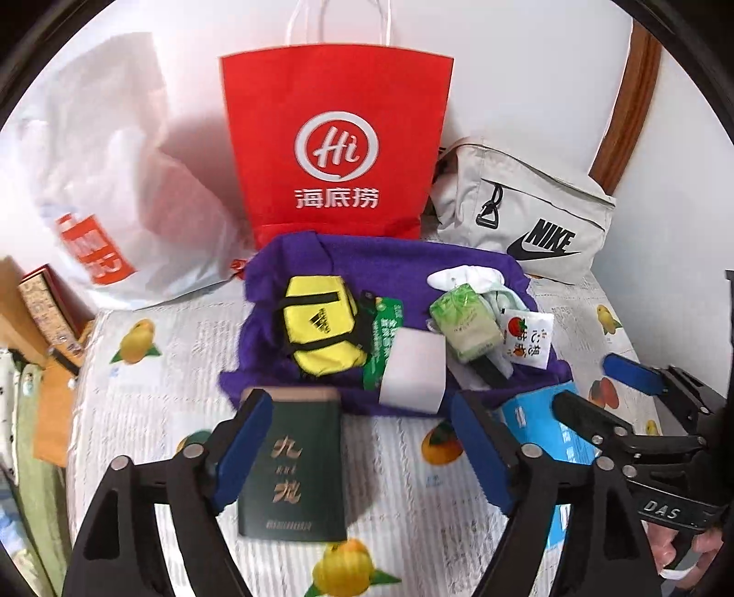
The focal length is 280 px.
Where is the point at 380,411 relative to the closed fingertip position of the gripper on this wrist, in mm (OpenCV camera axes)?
(18, 50, 120)

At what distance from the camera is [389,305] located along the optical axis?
0.33 m

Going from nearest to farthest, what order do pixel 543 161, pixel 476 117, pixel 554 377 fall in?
pixel 554 377 → pixel 543 161 → pixel 476 117

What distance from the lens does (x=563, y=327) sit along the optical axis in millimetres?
345

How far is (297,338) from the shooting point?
26.3cm

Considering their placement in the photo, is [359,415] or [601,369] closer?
[359,415]

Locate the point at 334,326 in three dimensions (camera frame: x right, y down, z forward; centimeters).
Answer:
(-2.8, 0.8, 28.2)

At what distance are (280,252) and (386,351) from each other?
17.5 centimetres

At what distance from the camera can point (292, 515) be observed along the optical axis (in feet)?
0.50

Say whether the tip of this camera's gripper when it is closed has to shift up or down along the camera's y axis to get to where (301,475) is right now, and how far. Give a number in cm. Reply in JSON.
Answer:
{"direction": "down", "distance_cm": 7.4}

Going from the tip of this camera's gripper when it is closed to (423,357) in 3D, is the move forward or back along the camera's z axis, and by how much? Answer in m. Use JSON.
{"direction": "forward", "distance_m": 0.106}

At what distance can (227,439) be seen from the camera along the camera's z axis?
0.08 metres

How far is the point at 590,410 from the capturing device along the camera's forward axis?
0.10 meters

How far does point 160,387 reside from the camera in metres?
0.25

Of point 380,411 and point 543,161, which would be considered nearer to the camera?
point 380,411

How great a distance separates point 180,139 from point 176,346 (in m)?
0.29

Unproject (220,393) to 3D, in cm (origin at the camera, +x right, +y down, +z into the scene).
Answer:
(-14.6, 7.7, 25.8)

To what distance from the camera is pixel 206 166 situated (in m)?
0.33

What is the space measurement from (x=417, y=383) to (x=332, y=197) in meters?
0.23

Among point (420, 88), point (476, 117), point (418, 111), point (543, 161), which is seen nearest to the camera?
point (420, 88)

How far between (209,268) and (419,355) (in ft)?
0.85

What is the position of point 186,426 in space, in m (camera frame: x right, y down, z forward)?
(-0.179, 0.110, 0.231)

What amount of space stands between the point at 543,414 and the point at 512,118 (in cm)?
46.0

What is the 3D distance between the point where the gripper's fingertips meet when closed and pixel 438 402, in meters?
0.11

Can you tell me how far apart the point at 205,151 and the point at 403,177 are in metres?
0.29

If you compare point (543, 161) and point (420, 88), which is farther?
point (543, 161)

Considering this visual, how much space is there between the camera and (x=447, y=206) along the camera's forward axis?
37.3 cm
